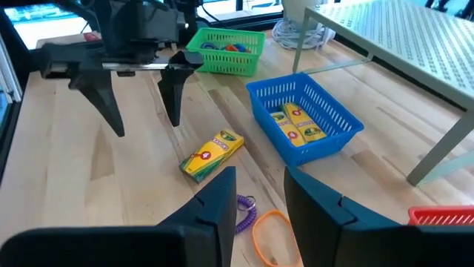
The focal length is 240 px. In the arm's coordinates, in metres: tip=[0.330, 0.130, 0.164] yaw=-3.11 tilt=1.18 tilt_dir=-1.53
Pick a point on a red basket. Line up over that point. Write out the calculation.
Red basket: at (448, 215)
Where the gripper would land: below the image
Gap right in the image: about 0.190 m
Gap up in the image: about 0.050 m
Image right, in the arm's axes = (cos(yaw), sin(yaw)) = (cos(-3.11), sin(-3.11)) = (-1.000, -0.032)
Image up, in the arm's axes = (-sin(yaw), cos(yaw)) = (0.032, -1.000)
Move = gap right * image right + gap up * image up = 0.190 * (-1.000, -0.032) + 0.050 * (0.032, -1.000) = (-0.188, -0.056) m
New position = tip + move = (0.330, 0.130) + (-0.188, -0.056) = (0.142, 0.074) m
Distance to move = sqrt((-0.188)^2 + (-0.056)^2) = 0.196 m
Lined up to begin with (within 0.02 m)? 0.196 >= 0.02, so no
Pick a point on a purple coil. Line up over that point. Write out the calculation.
Purple coil: at (244, 200)
Where the gripper would land: below the image
Gap right in the image: about -0.013 m
Gap up in the image: about 0.088 m
Image right, in the arm's axes = (cos(yaw), sin(yaw)) = (cos(-3.11), sin(-3.11)) = (-1.000, -0.032)
Image up, in the arm's axes = (-sin(yaw), cos(yaw)) = (0.032, -1.000)
Move = gap right * image right + gap up * image up = -0.013 * (-1.000, -0.032) + 0.088 * (0.032, -1.000) = (0.016, -0.088) m
New position = tip + move = (0.330, 0.130) + (0.016, -0.088) = (0.346, 0.042) m
Distance to move = sqrt(0.016^2 + (-0.088)^2) = 0.089 m
Lined up to begin with (within 0.02 m)? 0.089 >= 0.02, so no
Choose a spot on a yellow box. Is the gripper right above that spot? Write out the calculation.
Yellow box: at (209, 156)
Where the gripper would land: below the image
Gap right in the image: about -0.060 m
Gap up in the image: about 0.152 m
Image right, in the arm's axes = (cos(yaw), sin(yaw)) = (cos(-3.11), sin(-3.11)) = (-1.000, -0.032)
Image up, in the arm's axes = (-sin(yaw), cos(yaw)) = (0.032, -1.000)
Move = gap right * image right + gap up * image up = -0.060 * (-1.000, -0.032) + 0.152 * (0.032, -1.000) = (0.065, -0.150) m
New position = tip + move = (0.330, 0.130) + (0.065, -0.150) = (0.395, -0.020) m
Distance to move = sqrt(0.065^2 + (-0.150)^2) = 0.163 m
Lined up (within 0.02 m)? 0.163 >= 0.02, so no
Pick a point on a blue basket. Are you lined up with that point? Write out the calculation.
Blue basket: at (293, 88)
Where the gripper would land: below the image
Gap right in the image: about 0.075 m
Gap up in the image: about 0.294 m
Image right, in the arm's axes = (cos(yaw), sin(yaw)) = (cos(-3.11), sin(-3.11)) = (-1.000, -0.032)
Image up, in the arm's axes = (-sin(yaw), cos(yaw)) = (0.032, -1.000)
Move = gap right * image right + gap up * image up = 0.075 * (-1.000, -0.032) + 0.294 * (0.032, -1.000) = (-0.066, -0.296) m
New position = tip + move = (0.330, 0.130) + (-0.066, -0.296) = (0.264, -0.166) m
Distance to move = sqrt((-0.066)^2 + (-0.296)^2) = 0.303 m
Lined up (within 0.02 m)? 0.303 >= 0.02, so no
